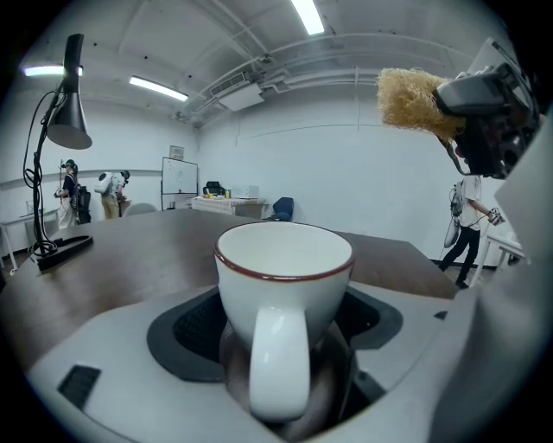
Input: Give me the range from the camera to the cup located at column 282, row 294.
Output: Approximately 0.05 metres.
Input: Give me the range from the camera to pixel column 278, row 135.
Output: Approximately 2.27 metres.
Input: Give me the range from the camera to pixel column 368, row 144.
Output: Approximately 1.63 metres.
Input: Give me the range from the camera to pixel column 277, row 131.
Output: Approximately 2.26 metres.
